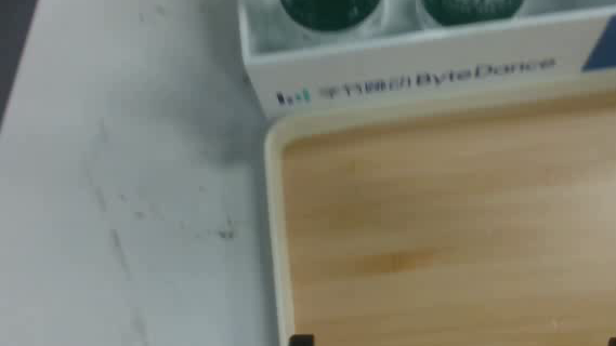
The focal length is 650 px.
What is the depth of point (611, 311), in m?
0.351
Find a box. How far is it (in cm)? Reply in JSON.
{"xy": [578, 26], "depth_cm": 31.8}
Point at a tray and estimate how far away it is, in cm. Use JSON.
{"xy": [468, 243], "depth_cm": 36.5}
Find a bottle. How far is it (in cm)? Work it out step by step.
Pixel: (448, 2)
Edge pixels: (417, 3), (523, 3)
Span in the image = 523 − 417 = 106 px
True span ≈ 5.8 cm
Depth = focal length × true span / span in the image = 650 × 5.8 / 106 = 35.6 cm
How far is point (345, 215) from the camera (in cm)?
37.4
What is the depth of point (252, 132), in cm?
39.3
